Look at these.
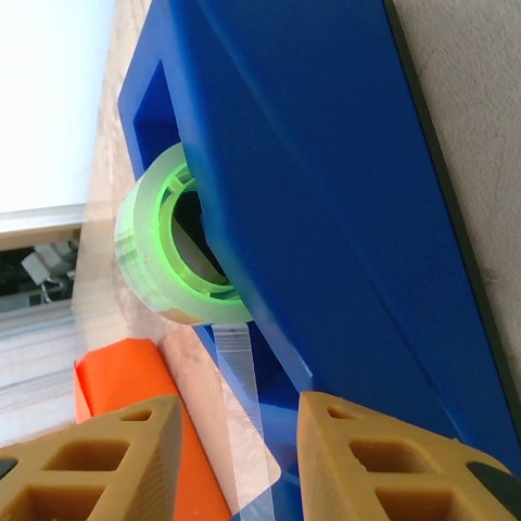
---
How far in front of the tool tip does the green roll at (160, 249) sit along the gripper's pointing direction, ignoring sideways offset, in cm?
1.5cm forward.

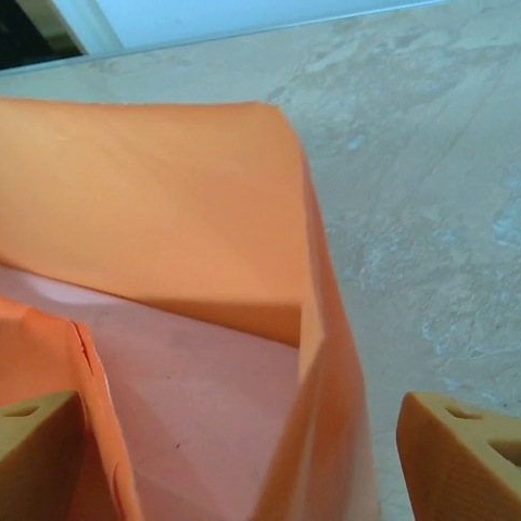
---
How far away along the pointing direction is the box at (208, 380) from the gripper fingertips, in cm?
About 11.3cm, forward only.

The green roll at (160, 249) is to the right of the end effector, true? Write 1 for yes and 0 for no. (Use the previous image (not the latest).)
0

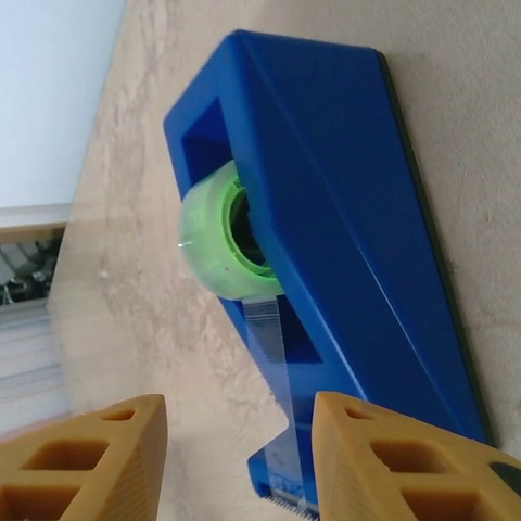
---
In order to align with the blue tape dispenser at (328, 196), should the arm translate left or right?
Right, I think.

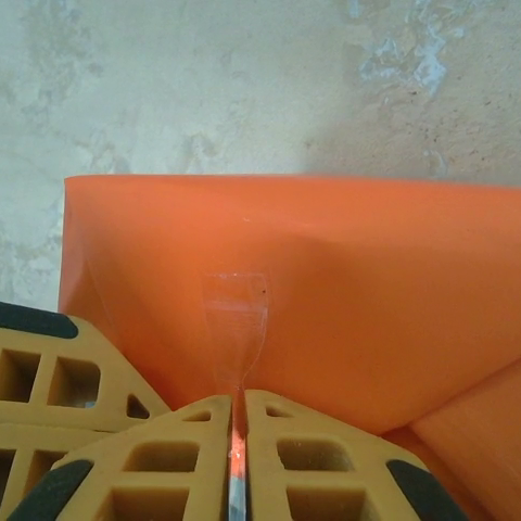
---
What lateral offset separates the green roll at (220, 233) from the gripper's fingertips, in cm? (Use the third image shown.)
Something like 0.6cm left.

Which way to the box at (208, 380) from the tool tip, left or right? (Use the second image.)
Going by the photo, left.

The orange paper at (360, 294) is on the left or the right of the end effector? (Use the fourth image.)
Looks like right.

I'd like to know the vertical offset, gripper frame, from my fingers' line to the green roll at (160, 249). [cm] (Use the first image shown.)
Shift 3.2cm up to line up.

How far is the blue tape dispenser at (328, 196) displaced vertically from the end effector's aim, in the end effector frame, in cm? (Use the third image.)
About 3.2cm up.

